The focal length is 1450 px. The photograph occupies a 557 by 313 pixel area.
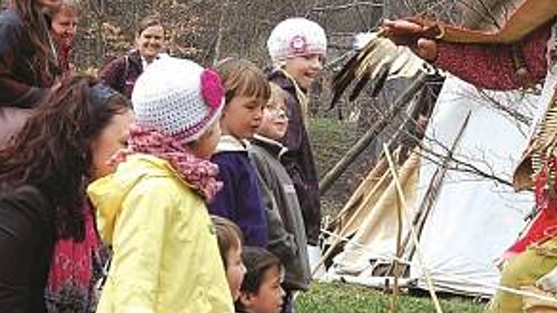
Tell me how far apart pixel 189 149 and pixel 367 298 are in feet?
23.4

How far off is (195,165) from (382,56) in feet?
6.38

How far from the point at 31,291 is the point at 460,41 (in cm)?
210

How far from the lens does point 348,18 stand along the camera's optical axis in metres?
25.4

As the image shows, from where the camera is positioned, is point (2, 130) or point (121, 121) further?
point (2, 130)

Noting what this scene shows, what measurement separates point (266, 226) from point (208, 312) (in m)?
1.45

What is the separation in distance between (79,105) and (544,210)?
65.2 inches

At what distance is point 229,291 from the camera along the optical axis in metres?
3.81

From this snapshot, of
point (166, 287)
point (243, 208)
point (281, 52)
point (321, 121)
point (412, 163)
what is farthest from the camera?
point (321, 121)

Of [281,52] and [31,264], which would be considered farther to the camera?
[281,52]

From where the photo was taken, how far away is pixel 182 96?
12.1 ft

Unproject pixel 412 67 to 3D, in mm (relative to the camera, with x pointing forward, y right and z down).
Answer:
(5380, 501, -330)

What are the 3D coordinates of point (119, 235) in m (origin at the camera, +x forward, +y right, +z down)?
(3.53, -0.39, 0.19)

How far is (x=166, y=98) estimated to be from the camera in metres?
3.69

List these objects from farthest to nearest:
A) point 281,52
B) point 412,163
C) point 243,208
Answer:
point 412,163, point 281,52, point 243,208

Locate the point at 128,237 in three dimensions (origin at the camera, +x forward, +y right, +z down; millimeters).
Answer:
(3498, -362, 196)

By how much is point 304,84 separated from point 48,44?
1073 millimetres

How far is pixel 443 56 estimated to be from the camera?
5214 mm

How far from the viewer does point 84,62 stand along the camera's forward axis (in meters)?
22.3

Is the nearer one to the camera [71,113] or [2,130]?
[71,113]

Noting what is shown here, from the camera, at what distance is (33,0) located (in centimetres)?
569

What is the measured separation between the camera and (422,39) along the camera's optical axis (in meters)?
5.18

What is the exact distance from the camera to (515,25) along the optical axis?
511cm
